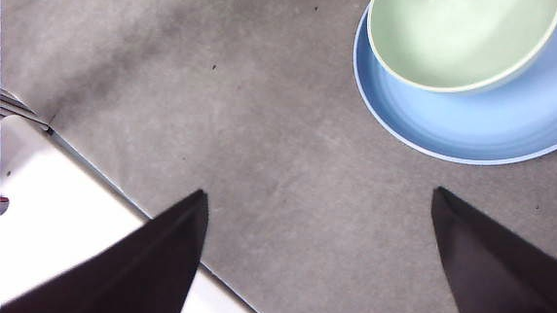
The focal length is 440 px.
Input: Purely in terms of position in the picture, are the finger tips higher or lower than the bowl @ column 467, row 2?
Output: lower
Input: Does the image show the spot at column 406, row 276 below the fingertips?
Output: yes
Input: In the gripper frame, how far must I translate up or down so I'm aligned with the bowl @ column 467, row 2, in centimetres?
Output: up: 1.4 centimeters
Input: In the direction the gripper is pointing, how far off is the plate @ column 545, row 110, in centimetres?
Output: 19.7 centimeters
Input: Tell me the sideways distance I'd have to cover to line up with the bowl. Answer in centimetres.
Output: right: 12.3 centimeters
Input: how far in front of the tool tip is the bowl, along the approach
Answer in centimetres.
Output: 26.5 centimeters
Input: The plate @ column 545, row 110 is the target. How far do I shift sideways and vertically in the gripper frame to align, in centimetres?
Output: right: 16.7 centimeters and down: 5.5 centimeters
